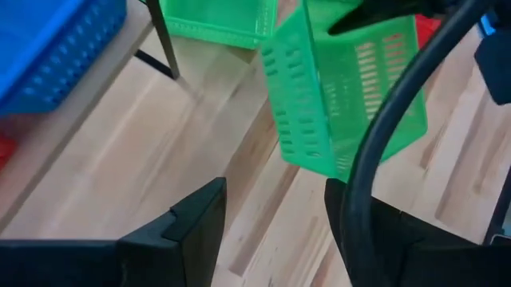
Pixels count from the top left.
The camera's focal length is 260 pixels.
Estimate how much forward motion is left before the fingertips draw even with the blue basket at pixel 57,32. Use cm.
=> Something like 3.8 cm.
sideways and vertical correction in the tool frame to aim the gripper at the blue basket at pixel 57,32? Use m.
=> To line the gripper up with the blue basket at pixel 57,32 in its own frame, it should move 0.107 m to the left and 0.065 m up.
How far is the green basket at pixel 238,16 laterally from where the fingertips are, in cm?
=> 3.7 cm to the left to line up with the green basket at pixel 238,16.
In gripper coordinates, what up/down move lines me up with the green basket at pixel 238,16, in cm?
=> In the tool frame, the vertical correction needed to align with the green basket at pixel 238,16 is 10.2 cm up.
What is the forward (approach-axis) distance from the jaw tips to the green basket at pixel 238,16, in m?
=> That'd be 0.295 m.
